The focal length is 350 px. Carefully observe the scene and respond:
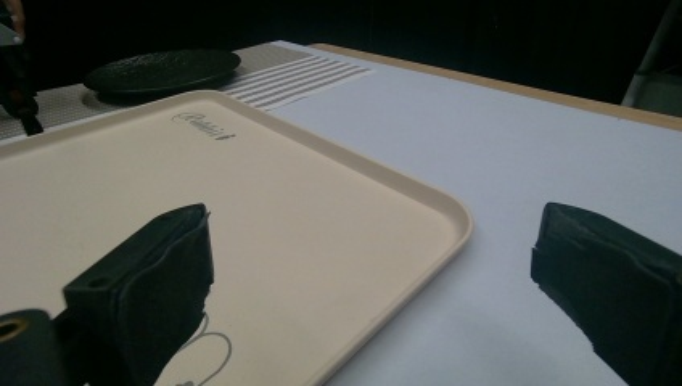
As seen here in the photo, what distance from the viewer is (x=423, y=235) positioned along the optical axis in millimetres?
221

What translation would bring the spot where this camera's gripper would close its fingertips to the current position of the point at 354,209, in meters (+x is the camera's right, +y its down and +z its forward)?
(0.001, 0.005, 0.132)

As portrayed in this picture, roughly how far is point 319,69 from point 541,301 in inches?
17.52

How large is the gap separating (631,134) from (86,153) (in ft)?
1.71

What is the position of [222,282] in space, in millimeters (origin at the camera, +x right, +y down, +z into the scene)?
(-66, 50, 196)

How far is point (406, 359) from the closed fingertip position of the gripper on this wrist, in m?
0.09

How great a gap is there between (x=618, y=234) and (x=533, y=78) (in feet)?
4.94

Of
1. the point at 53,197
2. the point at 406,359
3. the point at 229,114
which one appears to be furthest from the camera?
the point at 229,114

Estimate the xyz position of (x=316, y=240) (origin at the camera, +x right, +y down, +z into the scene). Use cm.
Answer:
(-1.5, 3.0, 22.2)

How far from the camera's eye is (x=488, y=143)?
1.060ft

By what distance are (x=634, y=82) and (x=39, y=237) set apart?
1.79 meters

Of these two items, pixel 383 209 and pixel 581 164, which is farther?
pixel 581 164

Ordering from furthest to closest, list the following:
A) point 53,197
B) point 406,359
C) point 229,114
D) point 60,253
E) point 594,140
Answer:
point 229,114, point 594,140, point 53,197, point 60,253, point 406,359

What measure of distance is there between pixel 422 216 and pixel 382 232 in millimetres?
32

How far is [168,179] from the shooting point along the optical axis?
286 millimetres

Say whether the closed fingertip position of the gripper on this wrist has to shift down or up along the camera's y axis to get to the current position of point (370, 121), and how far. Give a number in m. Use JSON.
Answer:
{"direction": "up", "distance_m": 0.082}

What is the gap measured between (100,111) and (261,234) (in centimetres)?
33.3

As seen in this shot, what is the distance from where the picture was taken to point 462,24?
1.24 metres

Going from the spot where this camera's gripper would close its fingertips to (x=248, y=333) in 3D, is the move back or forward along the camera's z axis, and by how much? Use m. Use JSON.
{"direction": "forward", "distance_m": 0.057}

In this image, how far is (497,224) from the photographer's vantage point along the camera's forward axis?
0.761 ft

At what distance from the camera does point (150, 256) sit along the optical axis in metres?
0.06

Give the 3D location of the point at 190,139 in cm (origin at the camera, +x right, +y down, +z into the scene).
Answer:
(-14.8, -5.3, 34.5)

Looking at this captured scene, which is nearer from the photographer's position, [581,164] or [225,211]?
[225,211]

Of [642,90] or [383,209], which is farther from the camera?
[642,90]

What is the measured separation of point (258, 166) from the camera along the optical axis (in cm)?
29.8

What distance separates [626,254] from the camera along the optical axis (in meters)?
0.07

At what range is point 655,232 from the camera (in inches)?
8.77
